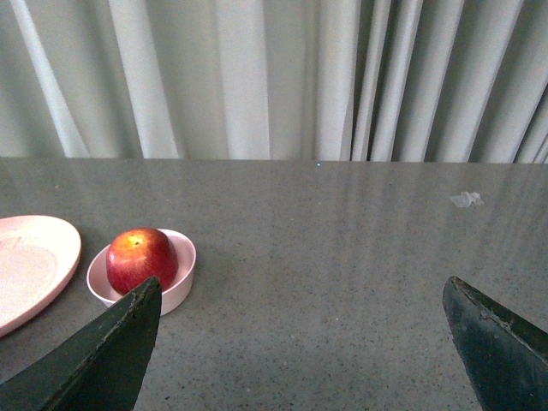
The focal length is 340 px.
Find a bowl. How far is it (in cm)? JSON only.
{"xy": [174, 295], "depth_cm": 35.9}
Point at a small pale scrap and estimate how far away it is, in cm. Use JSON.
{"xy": [467, 199], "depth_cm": 57.6}
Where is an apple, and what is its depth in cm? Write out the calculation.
Pixel: (141, 253)
Opposite edges: (106, 263), (176, 256)
Size in pixels = sqrt((176 - 106)^2 + (263 - 256)^2) = 70 px
Actual size: about 7.1 cm
Depth = focal length * actual size / size in pixels = 340 * 7.1 / 70 = 34.5 cm
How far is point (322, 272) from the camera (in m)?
0.430
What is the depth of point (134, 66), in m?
0.598
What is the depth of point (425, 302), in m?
0.390
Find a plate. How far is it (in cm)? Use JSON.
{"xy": [40, 246], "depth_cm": 46.4}
